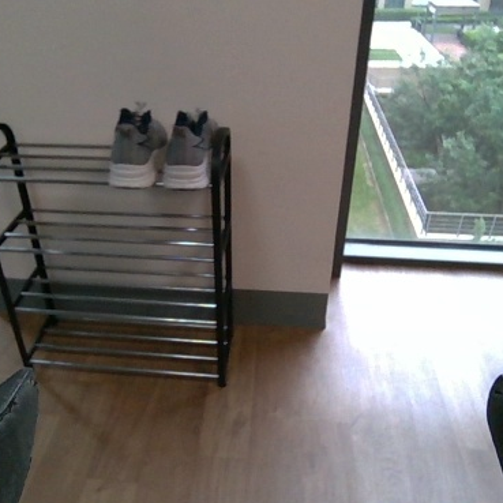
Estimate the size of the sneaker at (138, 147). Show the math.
Physical size ~ 13.7 cm
Opposite edges: (132, 186), (144, 112)
Size in the image = sqrt((144 - 132)**2 + (186 - 112)**2) = 75 px
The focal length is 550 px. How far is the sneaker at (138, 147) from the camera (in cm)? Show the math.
Depth = focal length * physical size / size in the image = 550 * 13.7 / 75 = 100.5 cm
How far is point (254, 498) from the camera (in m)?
0.968
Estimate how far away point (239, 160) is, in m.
1.092
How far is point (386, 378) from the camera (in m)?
1.213
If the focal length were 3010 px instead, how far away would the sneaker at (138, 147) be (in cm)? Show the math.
Depth = focal length * physical size / size in the image = 3010 * 13.7 / 75 = 549.8 cm
